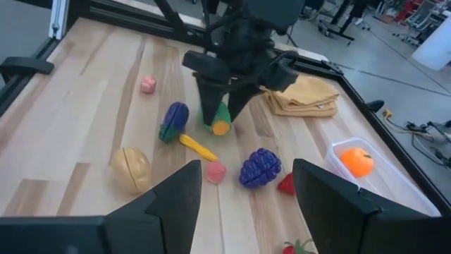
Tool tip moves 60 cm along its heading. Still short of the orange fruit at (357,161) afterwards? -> no
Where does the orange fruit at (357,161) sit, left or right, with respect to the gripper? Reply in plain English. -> For the orange fruit at (357,161), it's right.
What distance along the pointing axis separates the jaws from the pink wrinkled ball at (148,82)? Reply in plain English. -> Roughly 30.0 cm ahead of the tips.
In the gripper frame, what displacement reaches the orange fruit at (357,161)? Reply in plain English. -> It's 21.6 cm right, 13.5 cm down and 25.4 cm forward.
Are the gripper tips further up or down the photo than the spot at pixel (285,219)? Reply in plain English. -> In the photo, the gripper tips appear further up.
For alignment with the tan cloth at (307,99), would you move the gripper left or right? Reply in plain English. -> The answer is right.
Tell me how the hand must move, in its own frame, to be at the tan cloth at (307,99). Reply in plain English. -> The TCP reaches the tan cloth at (307,99) after a tool-frame translation of 17.2 cm right, 6.3 cm down and 41.0 cm forward.
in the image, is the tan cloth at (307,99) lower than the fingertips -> No.
